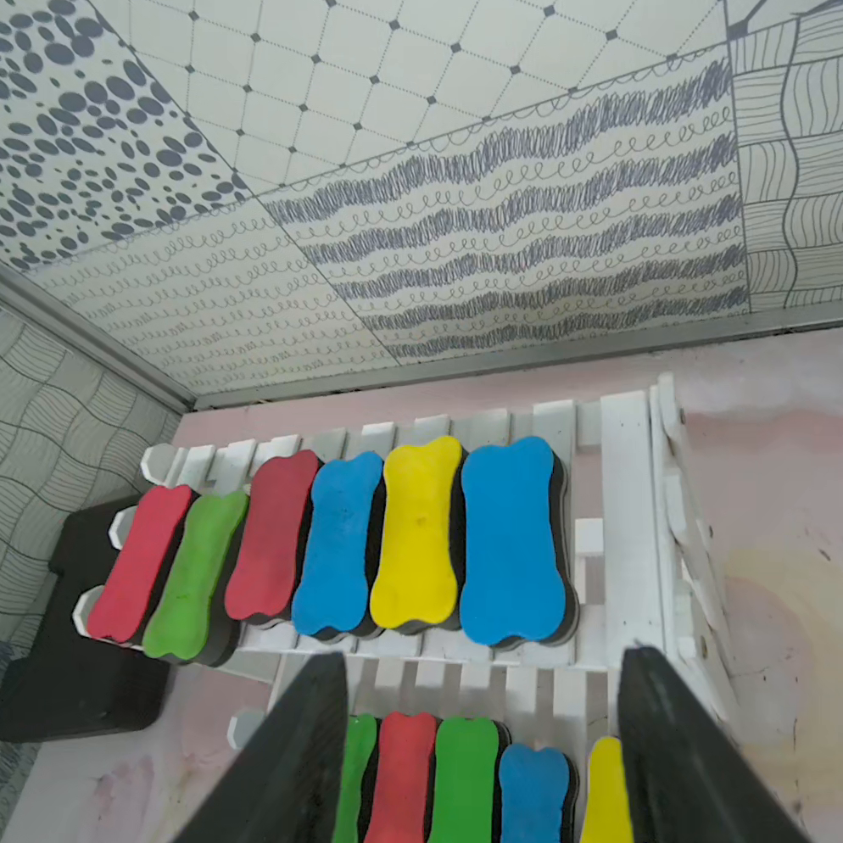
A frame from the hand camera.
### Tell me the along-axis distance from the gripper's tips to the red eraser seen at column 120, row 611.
0.126 m

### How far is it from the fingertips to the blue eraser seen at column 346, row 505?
0.165 m

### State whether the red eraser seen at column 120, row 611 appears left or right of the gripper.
left

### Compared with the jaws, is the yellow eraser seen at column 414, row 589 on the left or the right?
left

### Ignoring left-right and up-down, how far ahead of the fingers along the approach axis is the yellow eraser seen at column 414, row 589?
0.092 m

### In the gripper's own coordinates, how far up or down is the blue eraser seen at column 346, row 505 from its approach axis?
0.079 m down

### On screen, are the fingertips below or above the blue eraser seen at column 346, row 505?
below

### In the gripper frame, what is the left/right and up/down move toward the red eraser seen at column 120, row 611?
0.169 m to the left, 0.133 m down

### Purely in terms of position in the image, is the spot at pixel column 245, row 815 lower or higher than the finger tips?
lower

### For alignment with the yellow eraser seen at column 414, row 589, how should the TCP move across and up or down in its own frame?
0.025 m to the left, 0.081 m down

